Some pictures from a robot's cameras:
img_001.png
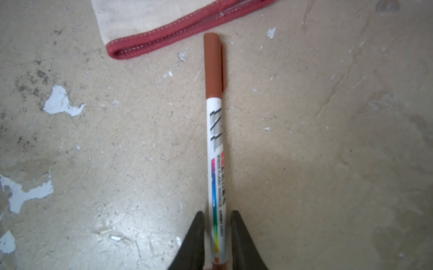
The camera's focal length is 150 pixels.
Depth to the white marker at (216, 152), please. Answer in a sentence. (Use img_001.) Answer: The estimated depth of the white marker at (216, 152) from the camera is 9 cm.
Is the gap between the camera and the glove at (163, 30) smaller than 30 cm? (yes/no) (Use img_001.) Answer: yes
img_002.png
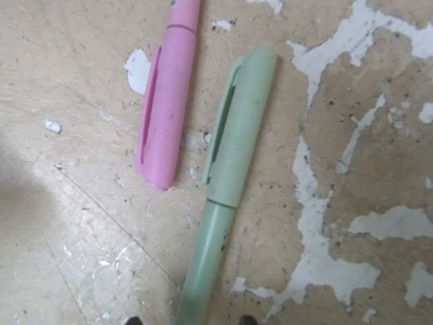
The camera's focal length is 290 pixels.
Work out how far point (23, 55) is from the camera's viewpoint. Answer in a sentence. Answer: The camera sees point (23, 55) at a depth of 12 cm.
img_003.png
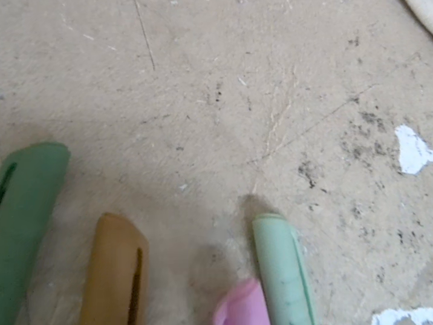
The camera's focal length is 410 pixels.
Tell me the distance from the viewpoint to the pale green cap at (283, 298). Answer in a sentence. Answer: The distance from the camera to the pale green cap at (283, 298) comes out to 13 cm.
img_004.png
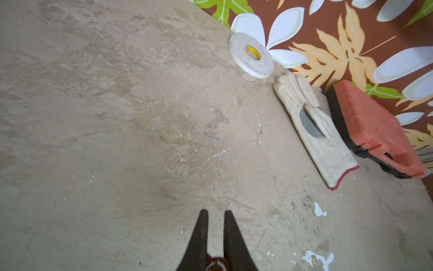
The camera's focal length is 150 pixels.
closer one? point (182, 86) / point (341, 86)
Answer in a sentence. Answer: Of point (182, 86) and point (341, 86), the shallower in depth is point (182, 86).
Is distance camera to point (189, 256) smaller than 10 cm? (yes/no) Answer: yes
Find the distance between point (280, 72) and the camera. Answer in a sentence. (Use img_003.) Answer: Point (280, 72) is at a depth of 16 cm.
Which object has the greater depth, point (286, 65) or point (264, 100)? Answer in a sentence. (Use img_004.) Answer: Between point (286, 65) and point (264, 100), the object deeper in the scene is point (286, 65).
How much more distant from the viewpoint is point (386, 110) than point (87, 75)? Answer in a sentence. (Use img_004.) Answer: How much farther point (386, 110) is than point (87, 75) from the camera: 28 cm.
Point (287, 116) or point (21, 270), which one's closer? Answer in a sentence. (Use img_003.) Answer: Of the two, point (21, 270) and point (287, 116), the one nearest the camera is point (21, 270).
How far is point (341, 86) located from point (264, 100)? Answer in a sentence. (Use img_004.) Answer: The real-world distance between point (341, 86) and point (264, 100) is approximately 27 cm.
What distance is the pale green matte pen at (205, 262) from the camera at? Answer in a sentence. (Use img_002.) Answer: In camera coordinates, the pale green matte pen at (205, 262) has a depth of 11 cm.
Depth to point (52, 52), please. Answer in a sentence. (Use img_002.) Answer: The depth of point (52, 52) is 12 cm.
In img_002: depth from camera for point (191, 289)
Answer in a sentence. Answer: Point (191, 289) appears at a camera distance of 11 cm.
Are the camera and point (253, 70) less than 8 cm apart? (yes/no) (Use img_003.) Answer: no
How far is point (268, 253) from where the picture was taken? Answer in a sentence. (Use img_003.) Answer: Along the camera's viewing axis, point (268, 253) is 14 cm out.
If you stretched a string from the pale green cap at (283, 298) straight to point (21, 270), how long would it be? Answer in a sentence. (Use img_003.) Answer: A straight line from the pale green cap at (283, 298) to point (21, 270) would be 8 cm long.
